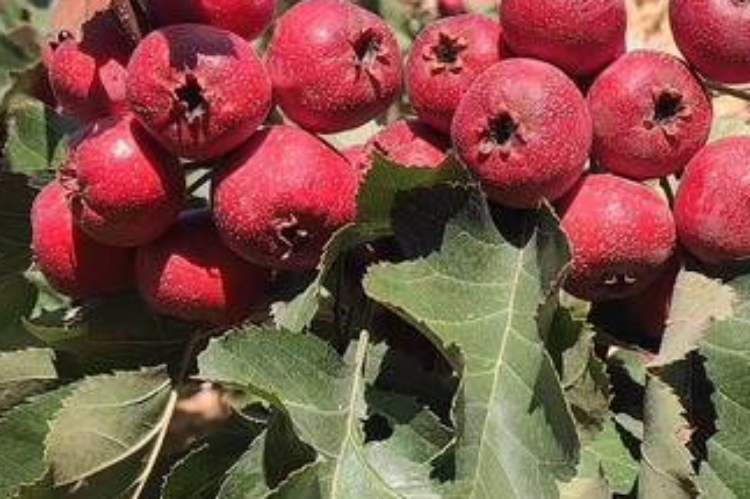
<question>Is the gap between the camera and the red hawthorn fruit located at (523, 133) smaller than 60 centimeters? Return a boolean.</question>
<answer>True</answer>
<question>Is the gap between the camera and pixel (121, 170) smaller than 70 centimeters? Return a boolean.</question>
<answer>True</answer>
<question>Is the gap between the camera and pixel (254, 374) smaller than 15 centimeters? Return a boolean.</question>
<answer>False</answer>
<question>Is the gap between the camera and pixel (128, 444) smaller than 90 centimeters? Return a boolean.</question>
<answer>True</answer>
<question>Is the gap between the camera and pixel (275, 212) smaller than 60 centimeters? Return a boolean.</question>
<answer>True</answer>
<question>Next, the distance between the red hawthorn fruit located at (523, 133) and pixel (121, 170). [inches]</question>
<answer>2.8 inches</answer>
